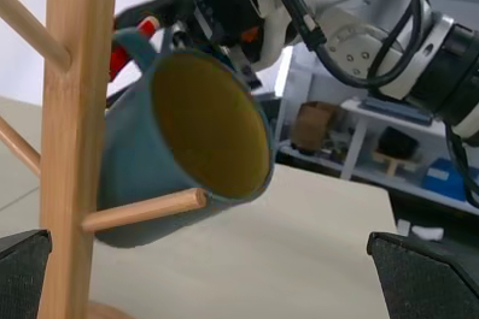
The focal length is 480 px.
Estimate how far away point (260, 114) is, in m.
0.244
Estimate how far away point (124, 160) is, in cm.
21.8
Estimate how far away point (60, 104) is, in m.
0.202
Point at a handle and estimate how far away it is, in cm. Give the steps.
Position in the image: (129, 39)
Edge pixels: (122, 30), (152, 64)
Size in pixels = √((152 − 122)² + (64 − 30)²) = 45 px
Real size ≈ 2.1 cm
Depth = focal length × real size / size in pixels = 480 × 2.1 / 45 = 22.4 cm
